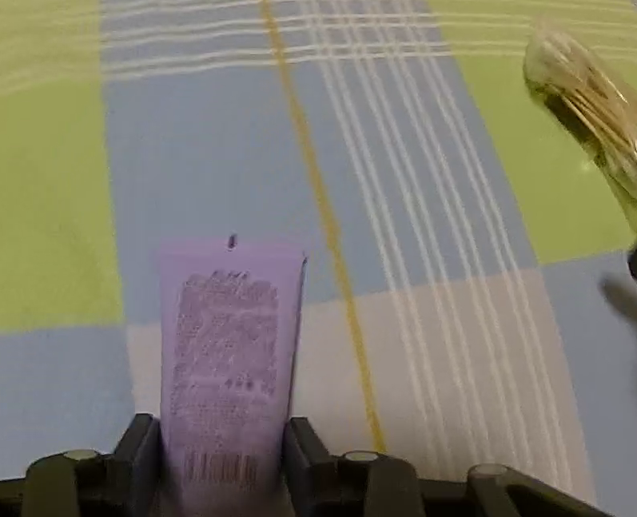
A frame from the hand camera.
The surface at x=198, y=177 lies at roughly 20.3 centimeters from the camera.
The depth of the surface at x=236, y=283 is 13.1 centimeters.
The surface at x=229, y=126 has a depth from the camera of 21.3 centimeters.
The surface at x=515, y=196 has a depth from the camera of 22.6 centimeters.
Between the surface at x=159, y=85 and the surface at x=236, y=283, the distance is 11.8 centimeters.
